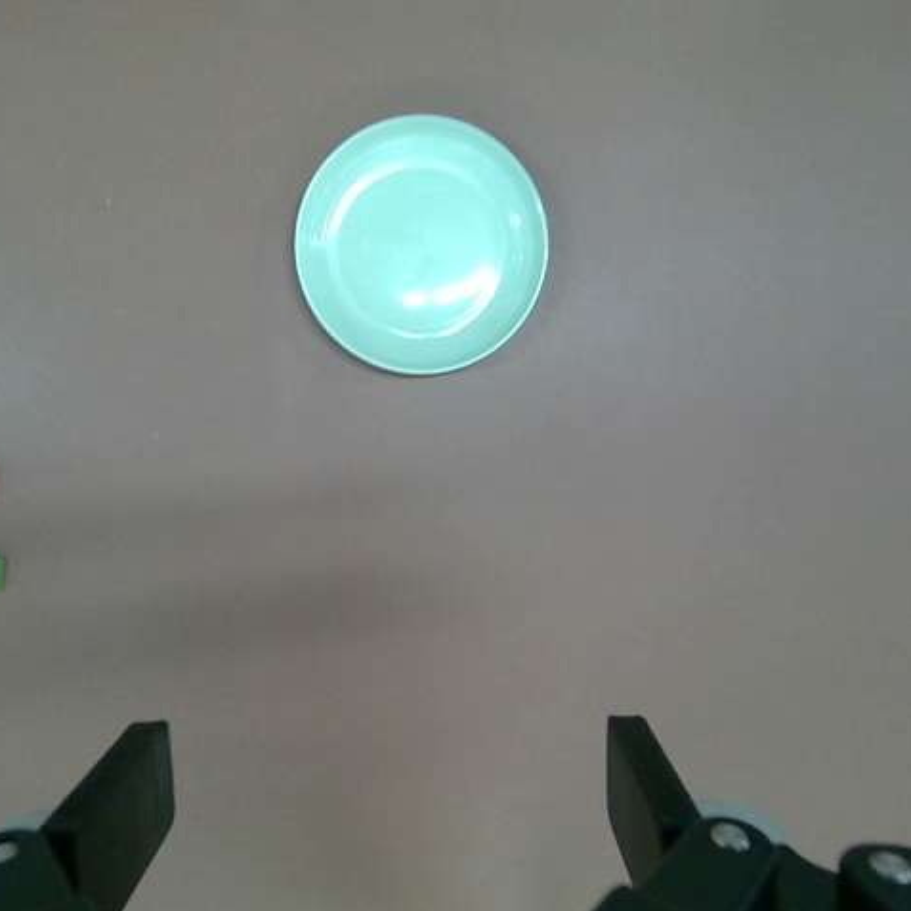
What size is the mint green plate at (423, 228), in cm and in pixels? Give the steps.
Actual size ~ 19.7 cm
Opposite edges: (422, 115), (422, 373)
Apparent size = 373 - 115 = 258 px
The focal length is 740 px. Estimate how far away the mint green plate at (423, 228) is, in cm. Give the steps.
Depth = focal length * actual size / apparent size = 740 * 19.7 / 258 = 56.5 cm
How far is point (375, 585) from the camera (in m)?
0.624
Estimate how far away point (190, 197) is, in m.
0.591
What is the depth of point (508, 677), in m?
0.633
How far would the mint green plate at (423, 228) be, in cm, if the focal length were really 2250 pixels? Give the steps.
Depth = focal length * actual size / apparent size = 2250 * 19.7 / 258 = 171.8 cm
